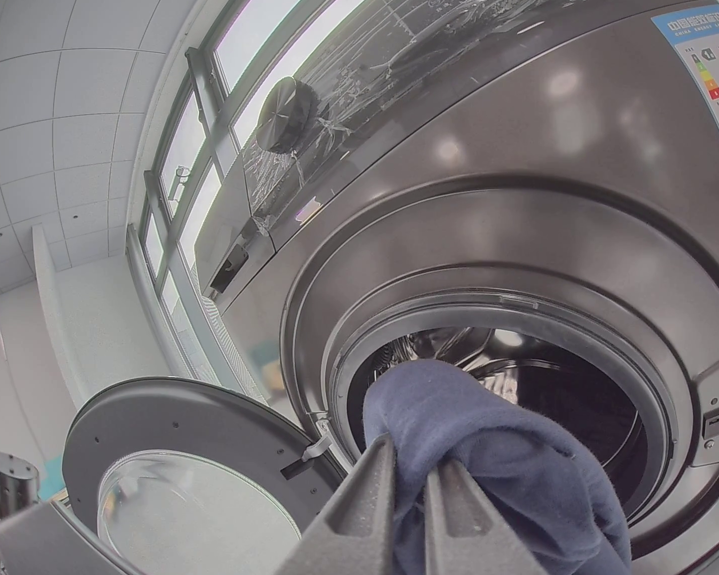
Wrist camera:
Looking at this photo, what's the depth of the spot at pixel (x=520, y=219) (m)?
0.120m
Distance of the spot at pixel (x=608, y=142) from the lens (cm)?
7.8cm
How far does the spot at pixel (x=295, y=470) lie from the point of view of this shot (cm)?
26.7cm
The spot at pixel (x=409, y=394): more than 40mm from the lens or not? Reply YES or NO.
YES
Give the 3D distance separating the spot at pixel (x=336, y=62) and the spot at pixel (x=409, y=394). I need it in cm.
20.8cm
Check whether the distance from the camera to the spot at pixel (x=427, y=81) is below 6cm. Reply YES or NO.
NO
